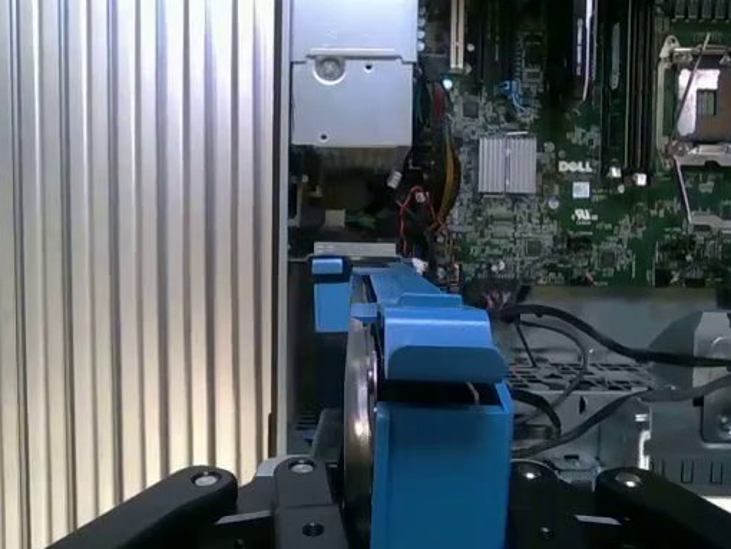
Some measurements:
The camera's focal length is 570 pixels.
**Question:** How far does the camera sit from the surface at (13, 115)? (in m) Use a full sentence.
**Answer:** Measured from the camera, the surface at (13, 115) is 0.446 meters away.

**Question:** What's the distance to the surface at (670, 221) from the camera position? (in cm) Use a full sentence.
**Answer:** The distance from the camera to the surface at (670, 221) is 45.2 centimeters.

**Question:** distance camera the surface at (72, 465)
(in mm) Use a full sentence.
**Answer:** Looking through the camera, the surface at (72, 465) is about 462 millimeters away.

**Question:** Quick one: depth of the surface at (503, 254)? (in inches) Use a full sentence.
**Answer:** The surface at (503, 254) has a depth from the camera of 17.6 inches.

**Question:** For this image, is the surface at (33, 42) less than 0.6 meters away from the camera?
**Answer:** Yes.

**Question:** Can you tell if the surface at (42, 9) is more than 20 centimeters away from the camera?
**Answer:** Yes.

